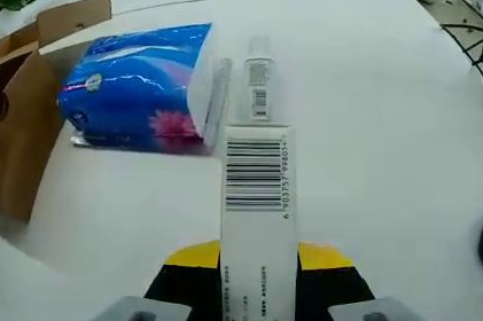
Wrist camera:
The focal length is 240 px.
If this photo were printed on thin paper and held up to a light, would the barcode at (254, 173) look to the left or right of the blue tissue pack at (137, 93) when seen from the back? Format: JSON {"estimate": "left"}
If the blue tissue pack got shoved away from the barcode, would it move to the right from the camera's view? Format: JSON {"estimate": "no"}
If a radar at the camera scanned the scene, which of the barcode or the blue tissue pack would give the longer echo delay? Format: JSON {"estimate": "the blue tissue pack"}
